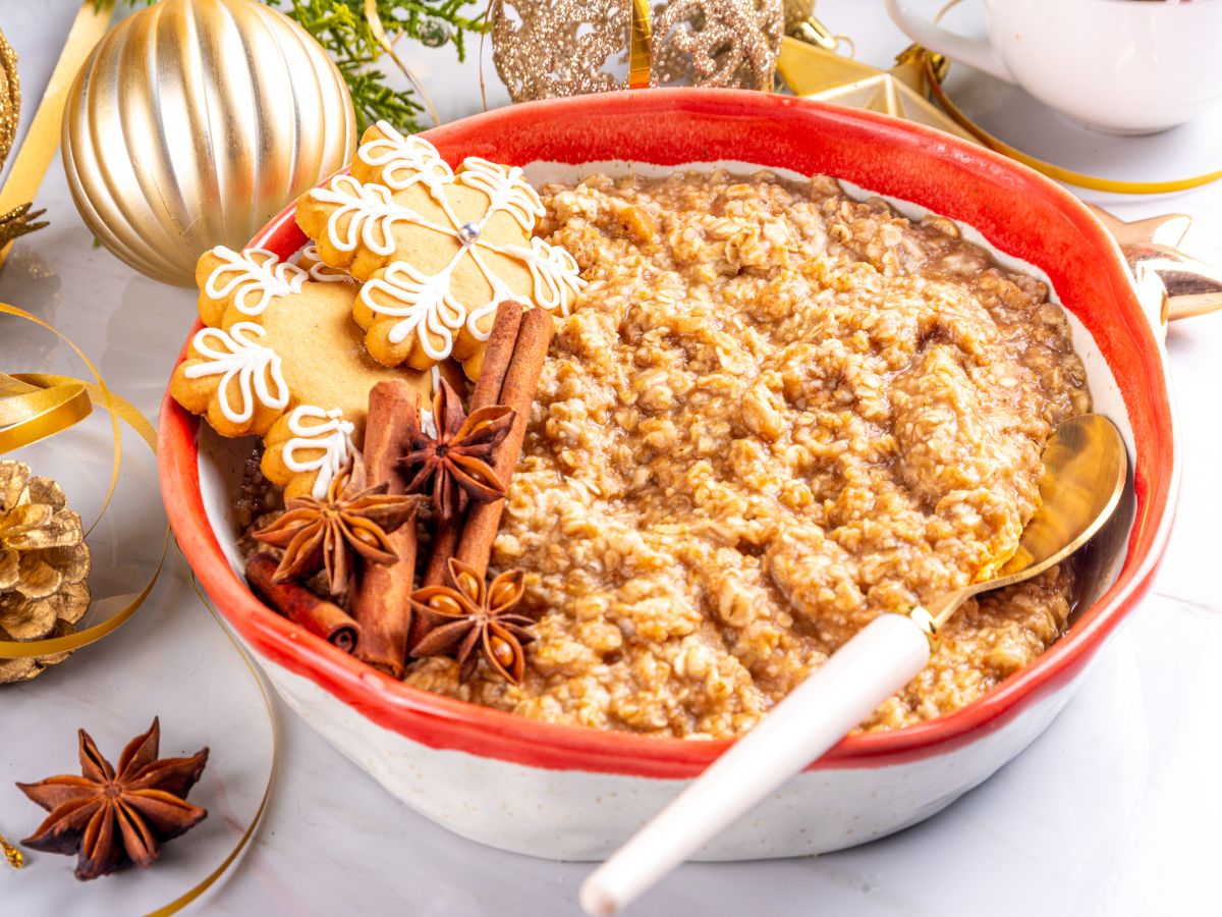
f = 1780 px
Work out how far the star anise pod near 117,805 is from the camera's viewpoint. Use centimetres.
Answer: 32.3
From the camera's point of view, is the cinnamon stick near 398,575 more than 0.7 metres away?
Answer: no
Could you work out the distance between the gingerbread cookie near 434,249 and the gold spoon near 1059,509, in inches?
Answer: 5.2
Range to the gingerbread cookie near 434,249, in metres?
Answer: 0.358
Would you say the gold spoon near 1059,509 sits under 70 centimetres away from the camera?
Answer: yes
